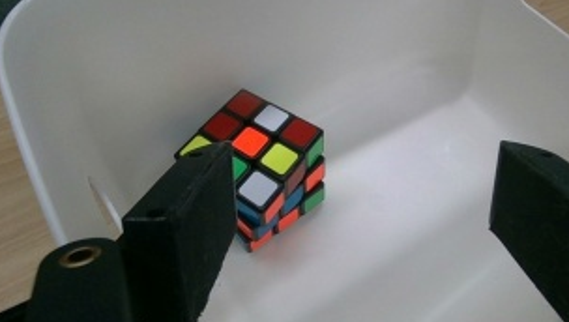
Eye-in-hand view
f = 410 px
(1) If I'm looking through this camera, how far away is the bin at x=414, y=43, in millimetres?
Solution: 290 millimetres
(2) what depth is the point at x=429, y=42 at
Answer in millimetres.
Solution: 290 millimetres
